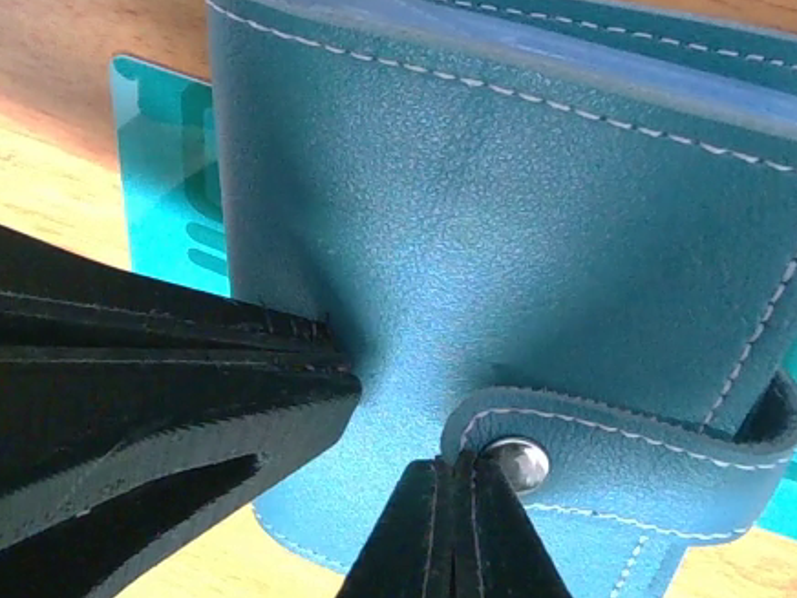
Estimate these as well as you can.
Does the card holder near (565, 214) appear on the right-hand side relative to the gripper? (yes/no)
yes
